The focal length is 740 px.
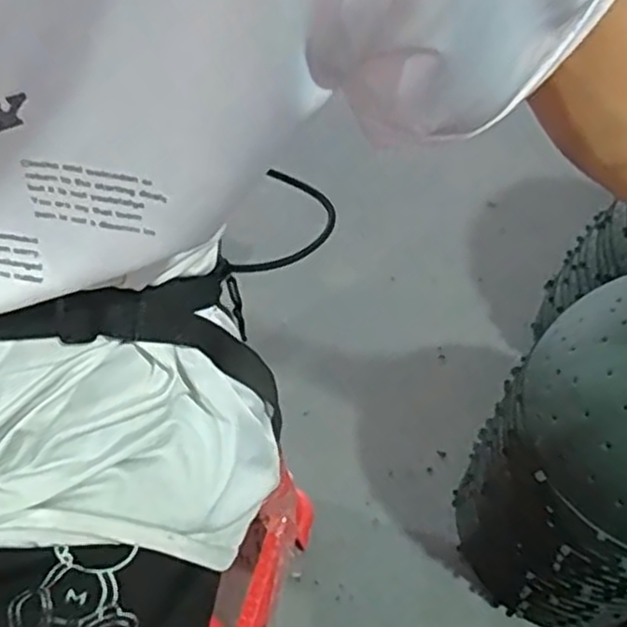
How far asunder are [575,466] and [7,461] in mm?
505

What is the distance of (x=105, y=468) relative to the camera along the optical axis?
421mm

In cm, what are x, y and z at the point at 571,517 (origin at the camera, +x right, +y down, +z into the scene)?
(25.4, 20.3, 70.3)

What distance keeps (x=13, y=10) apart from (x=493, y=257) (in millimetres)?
1199

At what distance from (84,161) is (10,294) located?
3.23 inches

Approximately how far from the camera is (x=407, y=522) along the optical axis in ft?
3.40

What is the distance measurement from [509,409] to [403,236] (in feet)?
2.00

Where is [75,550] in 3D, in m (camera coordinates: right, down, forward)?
(-0.132, 0.132, 0.394)

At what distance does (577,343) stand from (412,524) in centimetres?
44.0

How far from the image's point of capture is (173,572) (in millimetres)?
412

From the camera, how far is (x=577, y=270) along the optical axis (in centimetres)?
107.0

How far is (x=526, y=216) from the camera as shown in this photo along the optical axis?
1.37 metres

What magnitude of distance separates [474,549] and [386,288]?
49.5 centimetres

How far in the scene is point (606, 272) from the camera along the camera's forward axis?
99.0 centimetres

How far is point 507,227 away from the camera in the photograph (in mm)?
1384

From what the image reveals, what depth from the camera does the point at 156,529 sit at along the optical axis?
1.328 feet

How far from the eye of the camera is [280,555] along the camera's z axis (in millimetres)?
862

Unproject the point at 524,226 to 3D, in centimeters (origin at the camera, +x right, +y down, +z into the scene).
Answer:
(38.1, -14.6, 137.0)
